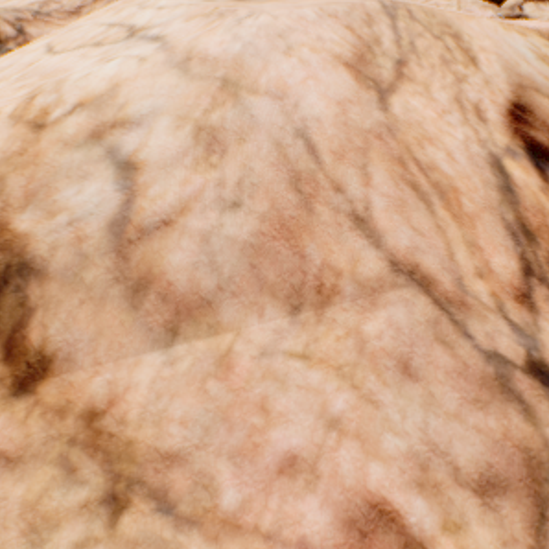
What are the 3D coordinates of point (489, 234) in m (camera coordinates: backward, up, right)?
(-4.37, 0.30, 1.61)

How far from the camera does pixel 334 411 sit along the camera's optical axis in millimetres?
3265

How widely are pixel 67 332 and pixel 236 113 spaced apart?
6.28ft

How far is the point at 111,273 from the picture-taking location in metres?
3.66

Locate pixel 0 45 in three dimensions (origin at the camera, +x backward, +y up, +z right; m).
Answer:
(-25.15, 9.66, -11.48)

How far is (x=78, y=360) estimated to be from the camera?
3.49 meters

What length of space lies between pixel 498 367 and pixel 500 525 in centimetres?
92

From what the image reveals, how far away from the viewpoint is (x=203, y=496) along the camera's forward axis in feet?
9.87

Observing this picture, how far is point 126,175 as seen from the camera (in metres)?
3.99

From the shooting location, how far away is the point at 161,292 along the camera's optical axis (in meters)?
3.65

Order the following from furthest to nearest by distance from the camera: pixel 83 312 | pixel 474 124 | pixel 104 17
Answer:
1. pixel 104 17
2. pixel 474 124
3. pixel 83 312

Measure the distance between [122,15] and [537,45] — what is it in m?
4.74

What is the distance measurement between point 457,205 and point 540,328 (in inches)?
42.7

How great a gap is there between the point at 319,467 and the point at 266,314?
99 centimetres

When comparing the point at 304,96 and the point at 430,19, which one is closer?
the point at 304,96

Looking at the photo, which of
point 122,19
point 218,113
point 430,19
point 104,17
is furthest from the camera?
point 104,17

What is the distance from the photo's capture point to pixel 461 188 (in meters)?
4.54

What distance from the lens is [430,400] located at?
11.1ft

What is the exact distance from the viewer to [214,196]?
3.91m

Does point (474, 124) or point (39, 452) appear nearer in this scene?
point (39, 452)

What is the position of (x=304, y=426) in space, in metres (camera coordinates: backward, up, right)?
(-3.22, -0.83, 0.17)

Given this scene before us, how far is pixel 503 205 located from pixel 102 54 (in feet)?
12.6

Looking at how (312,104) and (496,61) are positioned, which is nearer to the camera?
(312,104)
